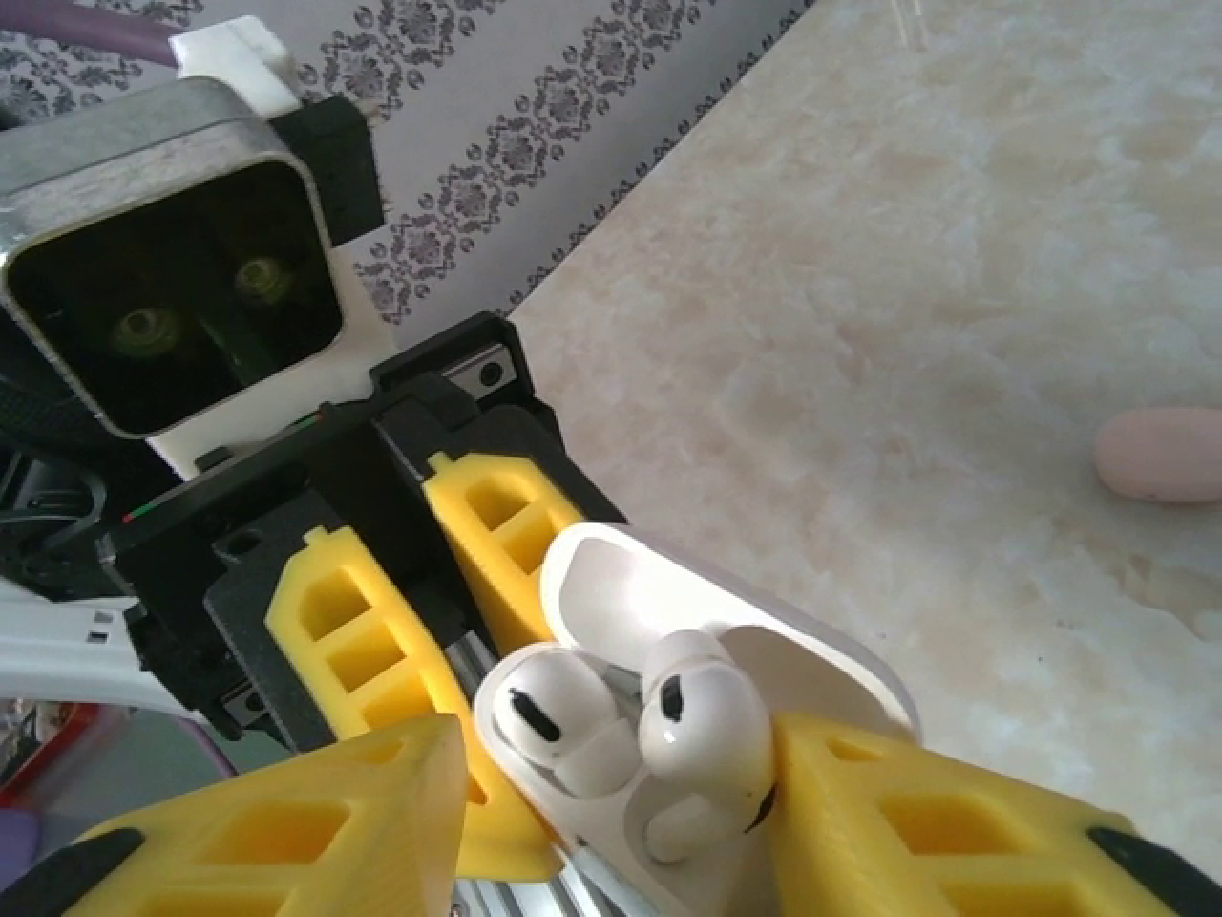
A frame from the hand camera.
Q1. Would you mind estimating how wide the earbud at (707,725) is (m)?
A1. approx. 0.014 metres

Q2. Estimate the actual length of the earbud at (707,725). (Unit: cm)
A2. approx. 2.5 centimetres

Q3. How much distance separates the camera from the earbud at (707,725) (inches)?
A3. approx. 3.1 inches

